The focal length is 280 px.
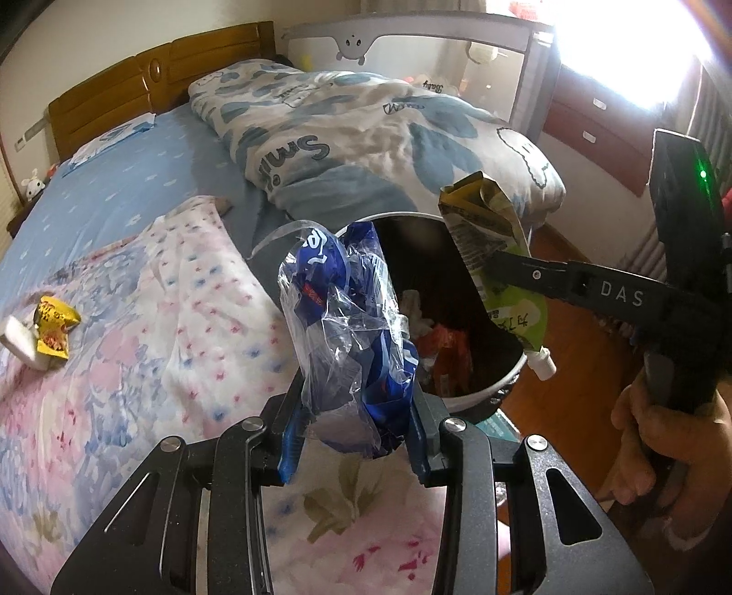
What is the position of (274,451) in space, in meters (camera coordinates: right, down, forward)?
(-0.023, 0.043, 0.071)

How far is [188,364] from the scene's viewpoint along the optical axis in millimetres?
197

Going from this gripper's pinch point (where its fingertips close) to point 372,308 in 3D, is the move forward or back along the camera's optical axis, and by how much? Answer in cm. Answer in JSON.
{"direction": "back", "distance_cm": 3.4}

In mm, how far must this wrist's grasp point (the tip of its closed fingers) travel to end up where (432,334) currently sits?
205

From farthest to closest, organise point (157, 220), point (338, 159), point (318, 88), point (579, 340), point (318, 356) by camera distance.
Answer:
1. point (579, 340)
2. point (318, 88)
3. point (157, 220)
4. point (338, 159)
5. point (318, 356)

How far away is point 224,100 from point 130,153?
491mm

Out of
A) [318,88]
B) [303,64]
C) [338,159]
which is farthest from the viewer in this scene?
[303,64]

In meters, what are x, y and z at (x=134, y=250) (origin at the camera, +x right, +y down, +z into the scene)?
(-0.290, -0.067, 0.290)

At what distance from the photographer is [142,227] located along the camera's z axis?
461mm

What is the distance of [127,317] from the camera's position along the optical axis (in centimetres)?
22.4

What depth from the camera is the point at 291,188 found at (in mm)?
344

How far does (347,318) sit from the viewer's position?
93 mm

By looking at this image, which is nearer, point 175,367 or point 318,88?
point 175,367

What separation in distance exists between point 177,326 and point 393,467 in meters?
0.212

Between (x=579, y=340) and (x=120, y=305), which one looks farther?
(x=579, y=340)

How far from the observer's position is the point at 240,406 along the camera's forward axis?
0.587ft

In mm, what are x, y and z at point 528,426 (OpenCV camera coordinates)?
(589, 423, 745)

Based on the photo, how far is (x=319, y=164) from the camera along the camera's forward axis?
1.127 feet

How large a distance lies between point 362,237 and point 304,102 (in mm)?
828

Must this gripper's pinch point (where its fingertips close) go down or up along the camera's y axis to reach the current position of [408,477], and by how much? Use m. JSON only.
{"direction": "down", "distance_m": 0.077}

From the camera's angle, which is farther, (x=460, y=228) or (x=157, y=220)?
(x=157, y=220)

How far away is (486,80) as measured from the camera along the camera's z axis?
0.656 m

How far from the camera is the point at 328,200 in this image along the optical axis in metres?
0.325

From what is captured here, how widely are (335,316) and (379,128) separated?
387 millimetres

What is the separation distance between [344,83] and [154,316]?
0.836 metres

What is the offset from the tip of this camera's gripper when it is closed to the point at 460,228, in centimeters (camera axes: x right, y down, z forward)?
(6.7, -7.9, 3.0)

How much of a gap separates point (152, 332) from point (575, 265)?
0.312 metres
